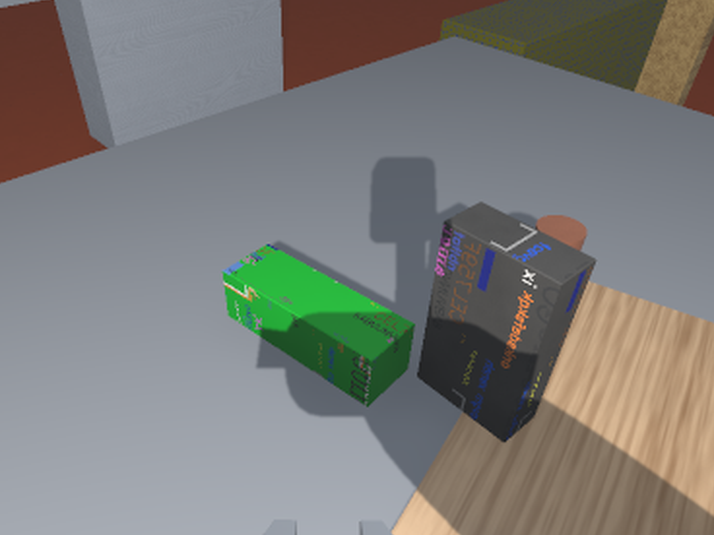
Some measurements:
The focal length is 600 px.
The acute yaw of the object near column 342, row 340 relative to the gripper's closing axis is 41 deg.
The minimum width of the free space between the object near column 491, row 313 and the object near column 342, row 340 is 0.011 m.
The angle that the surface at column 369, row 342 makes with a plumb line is 90 deg.
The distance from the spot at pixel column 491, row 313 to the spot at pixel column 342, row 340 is 0.103 m.
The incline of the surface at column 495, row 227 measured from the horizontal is 0 deg.
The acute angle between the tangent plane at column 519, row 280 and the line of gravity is 0 deg.
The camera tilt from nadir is 53 deg.
